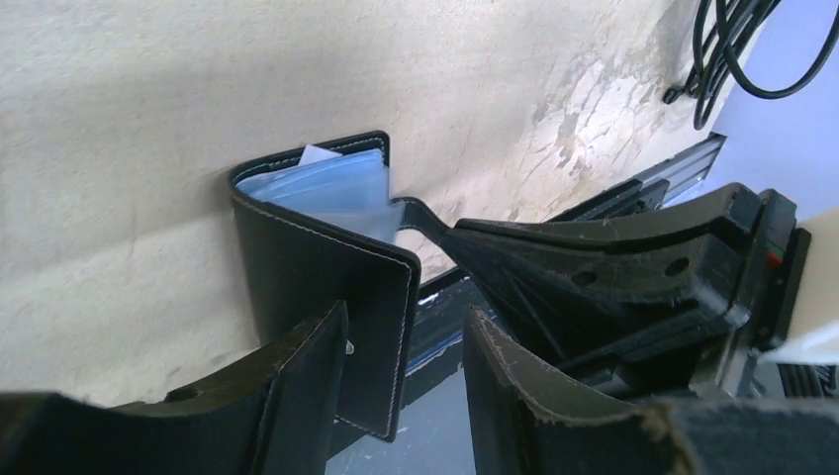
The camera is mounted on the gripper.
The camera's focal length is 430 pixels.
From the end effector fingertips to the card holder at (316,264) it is 34 mm.
